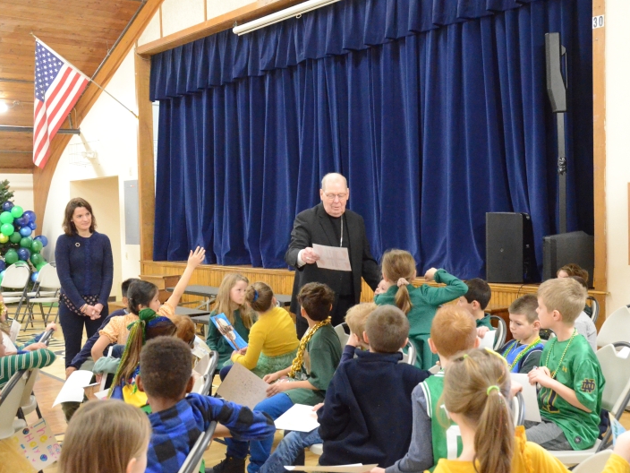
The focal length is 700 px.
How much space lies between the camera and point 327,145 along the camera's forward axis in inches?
282

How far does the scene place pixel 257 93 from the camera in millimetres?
8072

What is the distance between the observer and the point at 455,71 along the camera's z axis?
236 inches

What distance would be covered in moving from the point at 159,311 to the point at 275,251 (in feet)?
14.5

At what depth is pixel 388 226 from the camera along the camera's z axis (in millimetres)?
6587

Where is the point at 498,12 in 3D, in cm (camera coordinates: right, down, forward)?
(148, -180, 568)

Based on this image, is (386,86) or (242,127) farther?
(242,127)

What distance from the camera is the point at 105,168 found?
1032cm

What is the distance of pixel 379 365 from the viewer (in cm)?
218

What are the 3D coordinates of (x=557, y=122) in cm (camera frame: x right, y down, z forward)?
(177, -83, 511)

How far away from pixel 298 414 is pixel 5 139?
1048 centimetres

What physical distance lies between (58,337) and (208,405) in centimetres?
725

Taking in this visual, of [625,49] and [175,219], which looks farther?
[175,219]

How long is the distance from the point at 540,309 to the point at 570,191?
9.95 feet

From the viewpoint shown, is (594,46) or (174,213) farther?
(174,213)

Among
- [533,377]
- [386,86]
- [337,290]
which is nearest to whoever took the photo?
[533,377]

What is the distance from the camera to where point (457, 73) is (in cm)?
601

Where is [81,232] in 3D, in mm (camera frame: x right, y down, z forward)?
(-1493, -26, 4483)

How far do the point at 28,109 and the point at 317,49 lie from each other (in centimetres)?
581

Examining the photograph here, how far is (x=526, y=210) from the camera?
218 inches

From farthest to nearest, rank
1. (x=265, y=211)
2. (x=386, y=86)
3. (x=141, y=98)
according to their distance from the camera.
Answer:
(x=141, y=98) → (x=265, y=211) → (x=386, y=86)

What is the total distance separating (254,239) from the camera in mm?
8064

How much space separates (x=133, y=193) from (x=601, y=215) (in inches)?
261
